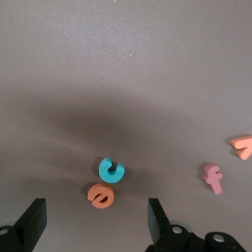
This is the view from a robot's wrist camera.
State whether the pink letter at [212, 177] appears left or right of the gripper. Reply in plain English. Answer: To line up with the pink letter at [212, 177], the gripper must shift right.
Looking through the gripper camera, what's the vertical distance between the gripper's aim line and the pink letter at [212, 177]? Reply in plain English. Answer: In the tool frame, the up-or-down offset from the tool line to the pink letter at [212, 177] is 0.8 cm up.
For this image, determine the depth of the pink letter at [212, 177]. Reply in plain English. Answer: From the viewpoint of this photo, the pink letter at [212, 177] is 20.5 cm away.
